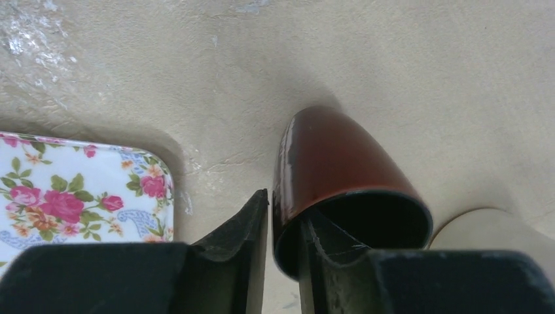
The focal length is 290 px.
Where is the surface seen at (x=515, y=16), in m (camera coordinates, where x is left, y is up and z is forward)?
(-0.145, 0.090, 0.175)

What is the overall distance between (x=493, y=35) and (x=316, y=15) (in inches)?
4.55

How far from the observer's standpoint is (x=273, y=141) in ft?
0.618

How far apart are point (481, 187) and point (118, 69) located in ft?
0.885

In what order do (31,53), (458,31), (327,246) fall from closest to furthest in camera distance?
(327,246) < (31,53) < (458,31)

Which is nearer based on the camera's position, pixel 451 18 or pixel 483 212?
pixel 451 18

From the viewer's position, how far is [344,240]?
0.081 meters

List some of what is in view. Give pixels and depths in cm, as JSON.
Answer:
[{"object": "glossy reddish-brown ceramic mug", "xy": [334, 163], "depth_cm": 11.8}, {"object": "table", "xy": [393, 53], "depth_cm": 17.5}, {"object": "flowered tray", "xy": [72, 190], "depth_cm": 18.2}]

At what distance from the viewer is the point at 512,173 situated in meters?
0.223

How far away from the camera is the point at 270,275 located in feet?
0.769

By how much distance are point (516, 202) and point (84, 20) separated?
1.088ft

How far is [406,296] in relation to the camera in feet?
0.100

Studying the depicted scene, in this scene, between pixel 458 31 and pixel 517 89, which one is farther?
pixel 517 89

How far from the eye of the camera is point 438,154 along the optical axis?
8.16 inches

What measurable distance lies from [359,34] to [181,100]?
0.113m

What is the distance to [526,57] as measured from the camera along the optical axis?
0.610 feet

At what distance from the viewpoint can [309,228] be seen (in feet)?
0.302

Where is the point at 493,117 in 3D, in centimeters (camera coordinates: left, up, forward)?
(-15.0, 3.1, 20.1)
